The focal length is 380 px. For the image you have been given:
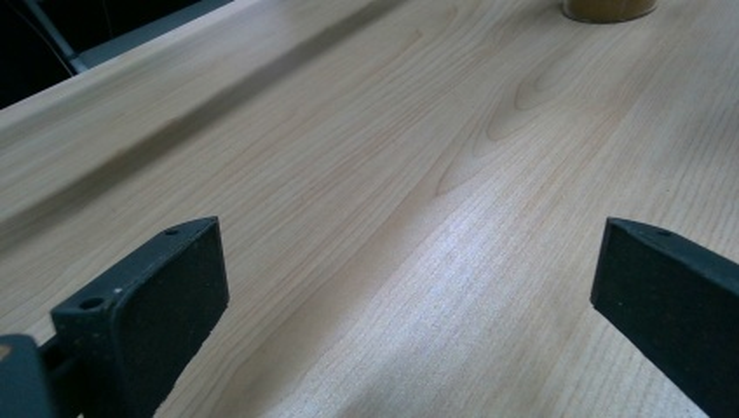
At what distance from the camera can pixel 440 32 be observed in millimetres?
293

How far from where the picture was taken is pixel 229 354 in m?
0.135

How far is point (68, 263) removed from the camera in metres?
0.189

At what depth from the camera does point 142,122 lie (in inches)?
11.41

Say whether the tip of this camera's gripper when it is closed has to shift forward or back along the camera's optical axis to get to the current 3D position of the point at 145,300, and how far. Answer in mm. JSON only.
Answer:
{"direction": "back", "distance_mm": 47}

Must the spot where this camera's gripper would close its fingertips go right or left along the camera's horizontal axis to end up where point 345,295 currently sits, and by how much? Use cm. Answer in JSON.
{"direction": "left", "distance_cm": 1.9}

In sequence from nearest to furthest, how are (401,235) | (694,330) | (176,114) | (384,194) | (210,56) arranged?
1. (694,330)
2. (401,235)
3. (384,194)
4. (176,114)
5. (210,56)

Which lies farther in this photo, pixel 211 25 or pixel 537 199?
pixel 211 25

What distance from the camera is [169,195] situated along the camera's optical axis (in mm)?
212

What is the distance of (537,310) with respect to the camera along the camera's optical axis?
4.90 inches

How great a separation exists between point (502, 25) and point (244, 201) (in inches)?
8.95

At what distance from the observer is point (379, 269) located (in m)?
0.148

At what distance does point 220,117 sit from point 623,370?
264 mm

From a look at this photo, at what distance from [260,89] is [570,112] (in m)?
0.212

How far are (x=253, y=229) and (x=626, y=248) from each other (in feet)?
0.489

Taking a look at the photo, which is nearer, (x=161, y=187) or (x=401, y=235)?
(x=401, y=235)

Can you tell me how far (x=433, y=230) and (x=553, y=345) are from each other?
6.1 cm

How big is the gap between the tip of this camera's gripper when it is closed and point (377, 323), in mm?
40

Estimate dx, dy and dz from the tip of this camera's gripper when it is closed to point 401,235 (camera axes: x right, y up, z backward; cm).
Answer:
(0.3, -0.5, -4.5)

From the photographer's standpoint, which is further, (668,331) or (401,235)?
(401,235)

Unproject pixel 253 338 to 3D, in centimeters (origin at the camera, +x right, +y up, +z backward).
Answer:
(-4.2, -4.7, -13.8)

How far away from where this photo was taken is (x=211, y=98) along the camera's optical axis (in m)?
0.294

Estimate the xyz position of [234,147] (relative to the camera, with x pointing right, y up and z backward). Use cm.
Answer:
(-8.3, 3.9, -23.5)

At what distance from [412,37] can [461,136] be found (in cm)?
14.1

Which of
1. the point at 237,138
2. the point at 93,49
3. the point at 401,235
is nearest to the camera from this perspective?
the point at 401,235

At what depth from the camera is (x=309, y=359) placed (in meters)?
0.128

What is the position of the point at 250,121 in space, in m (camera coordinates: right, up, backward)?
(-0.080, 0.060, -0.255)
